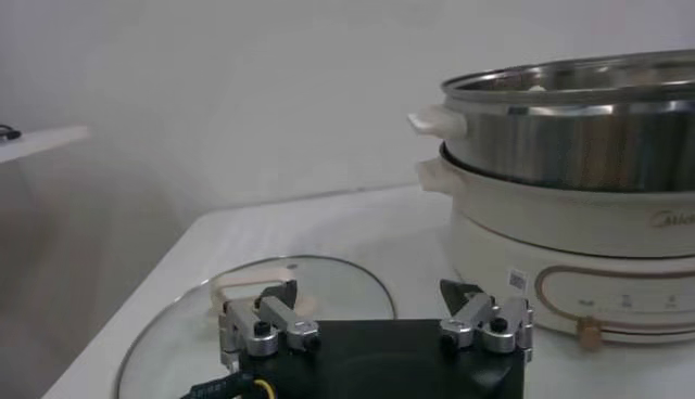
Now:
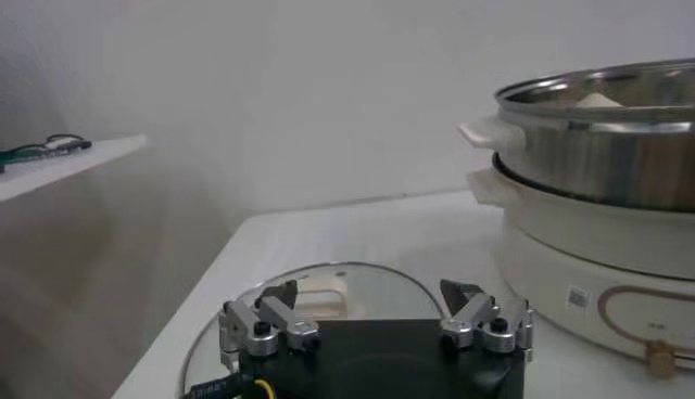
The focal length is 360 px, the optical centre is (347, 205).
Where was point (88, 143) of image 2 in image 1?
[17, 133]
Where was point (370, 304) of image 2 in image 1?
[322, 295]
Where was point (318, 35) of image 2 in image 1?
[271, 25]
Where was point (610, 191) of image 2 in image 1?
[546, 173]
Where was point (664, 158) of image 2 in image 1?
[590, 141]
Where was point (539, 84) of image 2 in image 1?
[483, 77]
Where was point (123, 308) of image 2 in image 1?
[63, 314]
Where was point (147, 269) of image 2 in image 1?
[90, 271]
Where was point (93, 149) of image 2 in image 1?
[23, 139]
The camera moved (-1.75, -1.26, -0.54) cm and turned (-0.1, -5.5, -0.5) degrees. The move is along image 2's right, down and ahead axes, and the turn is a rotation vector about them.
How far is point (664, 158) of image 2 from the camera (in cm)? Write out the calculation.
Match in image 1: (590, 141)
Lens distortion: small
With the camera's turn undone = (590, 141) rotated by (0.1, 5.5, 0.5) degrees = (645, 138)
Disparity in y = 138 - 158 = -20 px
Pixels from centre = 138 - 205 = -67 px
Depth = (focal length × move down - pixels from centre × move ahead) / disparity = (360 × (-1.26) - (-67) × (-0.54)) / (-20) = (-453.6 - 36.18) / (-20) = -489.78 / (-20) = 24.5 cm
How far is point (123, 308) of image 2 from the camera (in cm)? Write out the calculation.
Match in image 1: (63, 314)
Lens distortion: small
With the camera's turn undone = (63, 314) rotated by (0.1, 5.5, 0.5) degrees = (115, 304)
Disparity in x = 115 - 123 = -8 px, too small to triangulate
Depth by eye ≈ 90.4 cm
